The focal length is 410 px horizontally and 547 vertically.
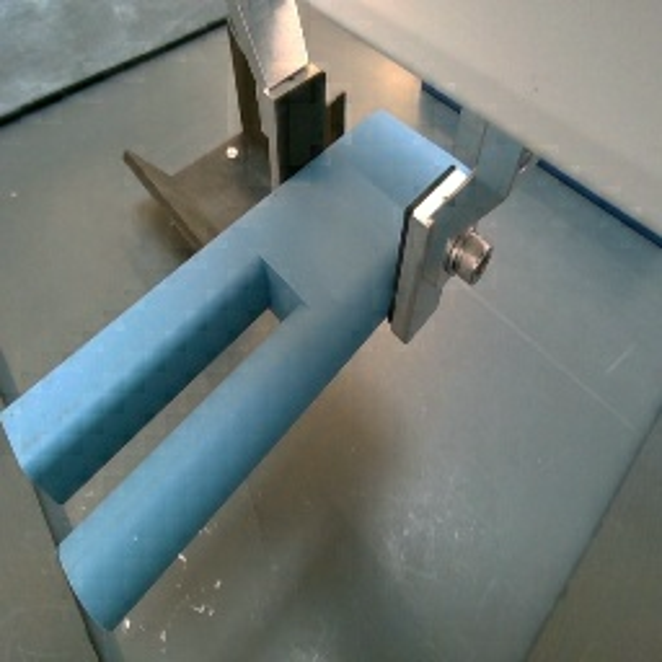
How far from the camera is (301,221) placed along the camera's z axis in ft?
0.437

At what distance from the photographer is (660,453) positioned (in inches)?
7.76

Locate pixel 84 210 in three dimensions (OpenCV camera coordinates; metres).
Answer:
(-0.187, -0.072, 0.314)

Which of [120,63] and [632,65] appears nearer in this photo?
[632,65]

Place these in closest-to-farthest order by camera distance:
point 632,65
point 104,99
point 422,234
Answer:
point 632,65 → point 422,234 → point 104,99

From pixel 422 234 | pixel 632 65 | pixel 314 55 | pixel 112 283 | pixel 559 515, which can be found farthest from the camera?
pixel 314 55

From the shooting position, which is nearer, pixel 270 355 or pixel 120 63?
pixel 270 355

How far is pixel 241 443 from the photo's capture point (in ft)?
0.337

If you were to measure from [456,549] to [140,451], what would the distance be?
0.166m

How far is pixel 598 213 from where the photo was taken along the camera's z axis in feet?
0.993

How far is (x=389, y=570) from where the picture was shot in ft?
0.614

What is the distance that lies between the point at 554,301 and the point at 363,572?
18.2cm

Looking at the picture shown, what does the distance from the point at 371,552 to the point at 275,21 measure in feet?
0.552

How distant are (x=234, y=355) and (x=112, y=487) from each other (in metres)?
0.083

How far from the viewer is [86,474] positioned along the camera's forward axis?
10.7cm

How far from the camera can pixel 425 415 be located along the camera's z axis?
0.737 feet

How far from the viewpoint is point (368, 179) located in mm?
144

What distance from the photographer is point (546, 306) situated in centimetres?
26.1

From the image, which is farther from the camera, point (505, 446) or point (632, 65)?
point (505, 446)

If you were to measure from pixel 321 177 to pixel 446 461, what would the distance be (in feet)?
0.432

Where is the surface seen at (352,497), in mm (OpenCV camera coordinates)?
(15, 62, 203)

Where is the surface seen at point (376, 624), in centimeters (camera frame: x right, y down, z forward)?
(2.3, 9.6, 17.7)

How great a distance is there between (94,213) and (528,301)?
0.320m
